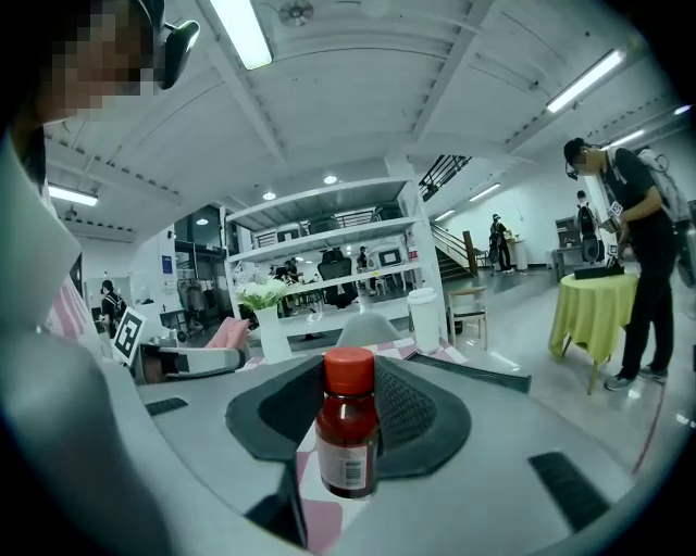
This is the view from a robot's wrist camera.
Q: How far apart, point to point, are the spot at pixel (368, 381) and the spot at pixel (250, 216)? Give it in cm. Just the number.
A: 195
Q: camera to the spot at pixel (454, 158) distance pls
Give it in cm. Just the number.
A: 349
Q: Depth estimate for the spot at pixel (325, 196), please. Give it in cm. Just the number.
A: 153
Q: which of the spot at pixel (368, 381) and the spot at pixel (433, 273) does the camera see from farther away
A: spot at pixel (433, 273)
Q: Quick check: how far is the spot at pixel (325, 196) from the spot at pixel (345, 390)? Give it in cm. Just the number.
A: 170
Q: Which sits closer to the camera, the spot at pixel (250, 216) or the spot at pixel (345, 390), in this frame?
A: spot at pixel (345, 390)
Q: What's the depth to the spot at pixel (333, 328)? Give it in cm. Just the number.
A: 145
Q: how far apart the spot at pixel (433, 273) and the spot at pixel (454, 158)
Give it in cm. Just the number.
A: 437
